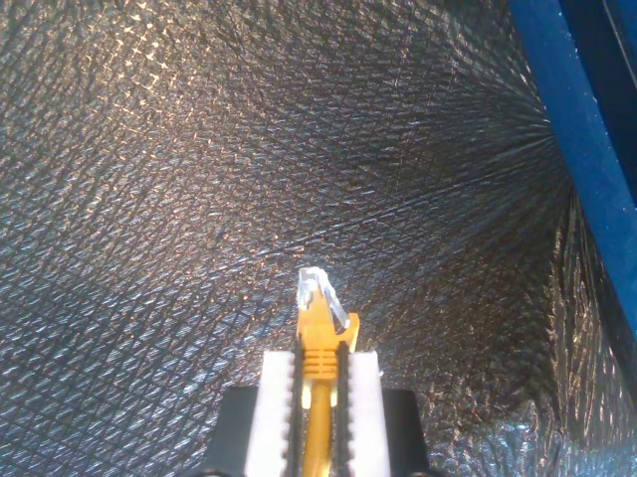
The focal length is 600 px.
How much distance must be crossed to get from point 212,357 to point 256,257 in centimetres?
6.3

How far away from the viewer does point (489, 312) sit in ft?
1.271

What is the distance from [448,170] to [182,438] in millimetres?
235

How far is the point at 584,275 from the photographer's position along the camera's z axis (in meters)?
0.409

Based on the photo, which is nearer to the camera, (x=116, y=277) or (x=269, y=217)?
(x=116, y=277)

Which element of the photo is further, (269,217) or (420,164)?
(420,164)

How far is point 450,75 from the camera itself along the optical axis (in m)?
0.421

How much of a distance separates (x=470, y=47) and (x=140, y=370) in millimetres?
305

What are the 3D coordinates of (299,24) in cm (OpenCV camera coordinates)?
(-1.7, -13.9, 39.8)

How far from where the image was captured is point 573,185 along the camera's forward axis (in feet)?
1.412

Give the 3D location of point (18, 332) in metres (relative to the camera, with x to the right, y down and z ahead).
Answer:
(-0.165, 0.052, 0.327)

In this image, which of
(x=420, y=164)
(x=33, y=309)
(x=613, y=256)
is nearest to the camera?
(x=33, y=309)

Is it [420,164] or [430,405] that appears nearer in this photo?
[430,405]

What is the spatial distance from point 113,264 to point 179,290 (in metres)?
0.039

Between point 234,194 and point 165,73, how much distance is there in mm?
85

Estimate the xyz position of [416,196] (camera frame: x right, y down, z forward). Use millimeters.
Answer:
(59, -26, 397)

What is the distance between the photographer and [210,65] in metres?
0.379

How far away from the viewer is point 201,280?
353 millimetres

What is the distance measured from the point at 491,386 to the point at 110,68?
30.0 centimetres

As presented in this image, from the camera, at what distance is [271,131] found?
38.2cm

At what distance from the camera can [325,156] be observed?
388mm

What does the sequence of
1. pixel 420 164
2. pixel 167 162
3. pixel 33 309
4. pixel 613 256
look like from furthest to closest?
pixel 613 256
pixel 420 164
pixel 167 162
pixel 33 309

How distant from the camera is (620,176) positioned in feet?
1.592
